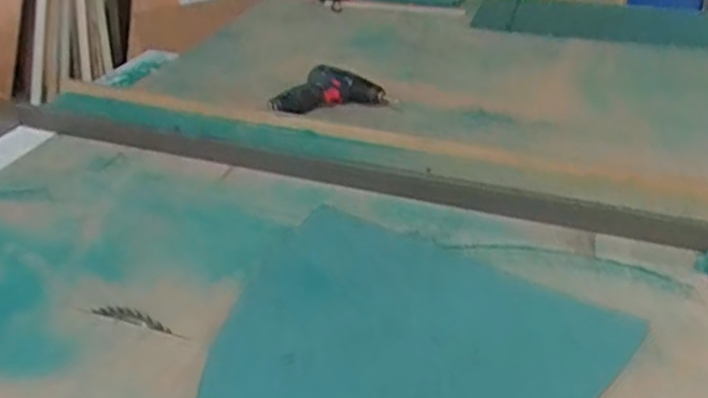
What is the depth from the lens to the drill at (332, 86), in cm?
127.7
